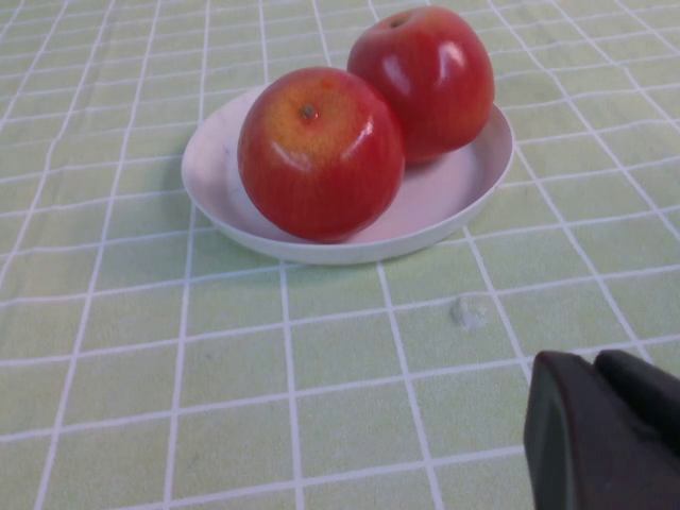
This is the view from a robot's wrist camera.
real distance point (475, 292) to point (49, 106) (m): 0.356
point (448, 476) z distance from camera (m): 0.233
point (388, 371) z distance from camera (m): 0.270
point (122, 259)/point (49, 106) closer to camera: point (122, 259)
